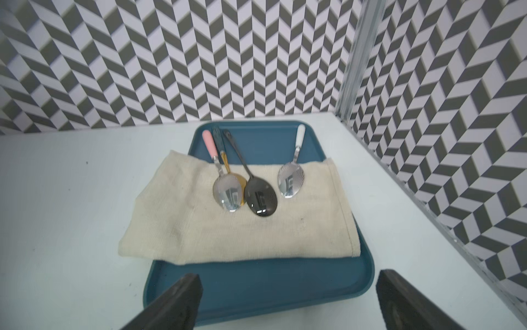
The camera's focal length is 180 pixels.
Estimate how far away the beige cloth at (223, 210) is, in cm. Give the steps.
Physical span ≈ 25.5 cm
Edge pixels: (134, 206), (353, 216)
Span in pixels = √((353 − 134)² + (216 − 206)²) = 219 px
Depth = focal length × physical span ÷ span in pixels = 180 × 25.5 ÷ 219 = 21.0 cm
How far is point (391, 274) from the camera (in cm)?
8.5
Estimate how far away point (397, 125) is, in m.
0.354
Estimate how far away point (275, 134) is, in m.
0.396
